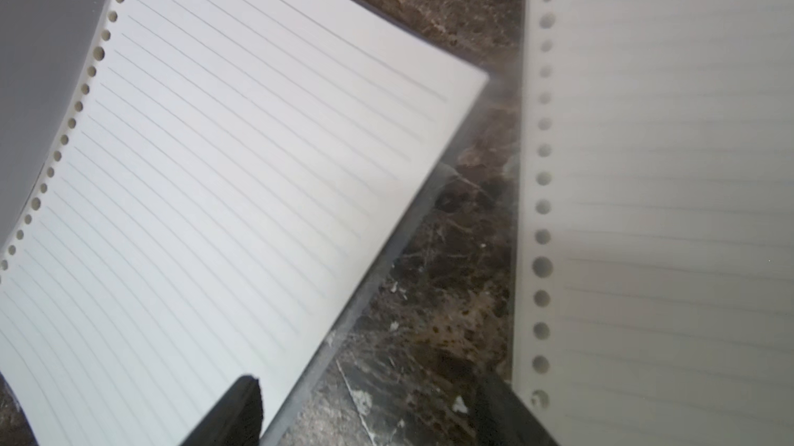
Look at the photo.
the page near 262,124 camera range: 165 millimetres
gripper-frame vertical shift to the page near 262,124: Up: 40 millimetres
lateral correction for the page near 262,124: Left
